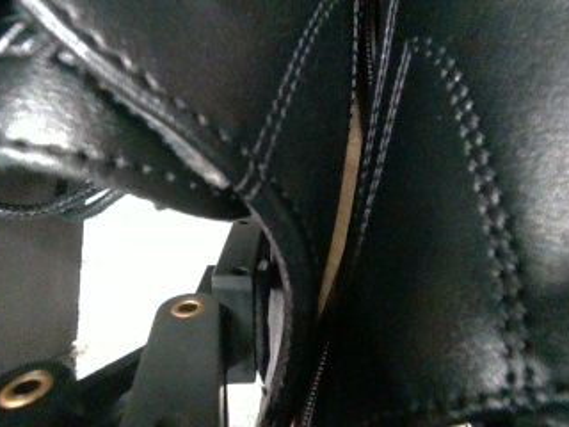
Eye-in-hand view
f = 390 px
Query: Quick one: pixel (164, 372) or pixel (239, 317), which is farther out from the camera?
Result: Pixel (239, 317)
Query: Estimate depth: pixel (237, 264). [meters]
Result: 0.090 m
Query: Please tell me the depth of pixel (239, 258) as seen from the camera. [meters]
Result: 0.092 m
